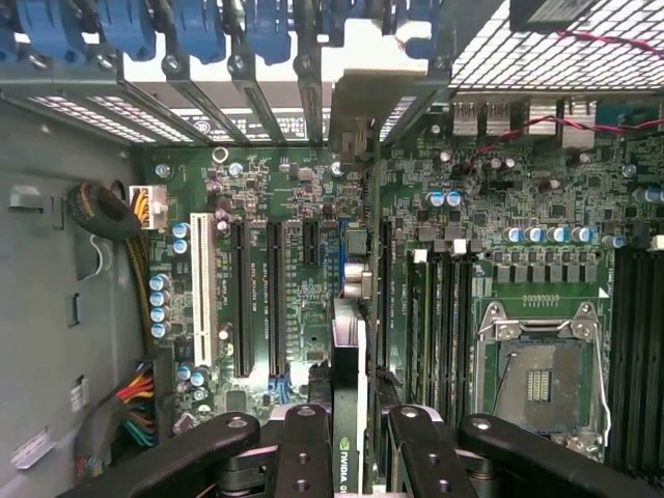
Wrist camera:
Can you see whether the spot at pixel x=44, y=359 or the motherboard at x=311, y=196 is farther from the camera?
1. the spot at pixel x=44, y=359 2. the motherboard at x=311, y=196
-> 2
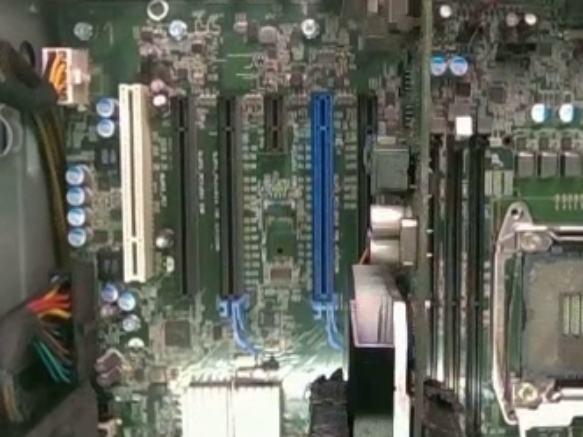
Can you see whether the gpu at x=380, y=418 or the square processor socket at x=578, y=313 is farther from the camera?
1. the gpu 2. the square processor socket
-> 2
